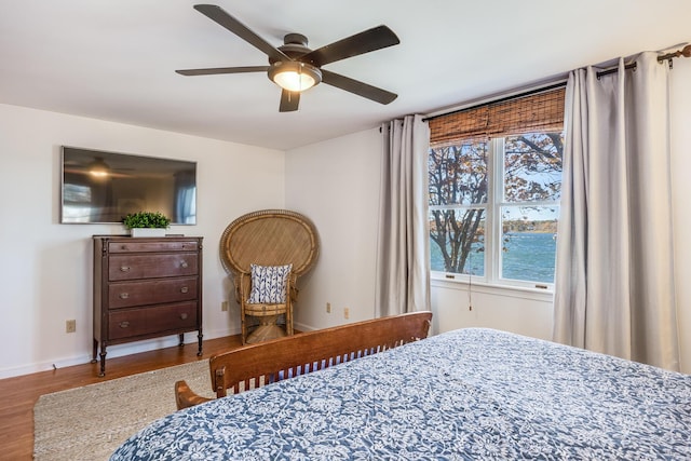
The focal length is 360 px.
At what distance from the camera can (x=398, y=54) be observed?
6.84 feet

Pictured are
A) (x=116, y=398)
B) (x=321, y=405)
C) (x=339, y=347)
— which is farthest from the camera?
(x=116, y=398)

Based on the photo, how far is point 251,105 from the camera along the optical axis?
2959 millimetres

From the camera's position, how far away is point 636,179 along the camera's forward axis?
2100 millimetres

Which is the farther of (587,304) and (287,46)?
(587,304)

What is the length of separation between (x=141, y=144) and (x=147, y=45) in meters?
1.92

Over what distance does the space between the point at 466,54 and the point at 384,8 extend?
685 mm

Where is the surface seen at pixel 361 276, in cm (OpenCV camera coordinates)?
(16, 49, 381)

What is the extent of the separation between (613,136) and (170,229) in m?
3.87

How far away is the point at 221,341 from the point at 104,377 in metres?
1.18

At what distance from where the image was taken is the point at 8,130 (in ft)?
9.91

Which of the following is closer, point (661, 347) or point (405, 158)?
point (661, 347)

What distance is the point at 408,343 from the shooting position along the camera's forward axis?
1.72m

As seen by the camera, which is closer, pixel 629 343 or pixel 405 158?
pixel 629 343

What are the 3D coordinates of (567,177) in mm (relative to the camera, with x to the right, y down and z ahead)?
(1410, -336, 2305)

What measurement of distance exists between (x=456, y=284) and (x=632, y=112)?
5.40ft

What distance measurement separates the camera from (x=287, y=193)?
4.76m

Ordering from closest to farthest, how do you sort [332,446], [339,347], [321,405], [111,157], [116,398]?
[332,446] → [321,405] → [339,347] → [116,398] → [111,157]

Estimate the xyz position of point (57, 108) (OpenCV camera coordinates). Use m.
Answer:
(-2.45, -1.04, 3.09)

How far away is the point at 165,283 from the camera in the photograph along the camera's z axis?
3.34 m

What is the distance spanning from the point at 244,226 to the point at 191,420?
342 centimetres

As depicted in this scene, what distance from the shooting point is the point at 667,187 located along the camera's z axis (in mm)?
2010

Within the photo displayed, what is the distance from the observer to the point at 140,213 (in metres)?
3.54
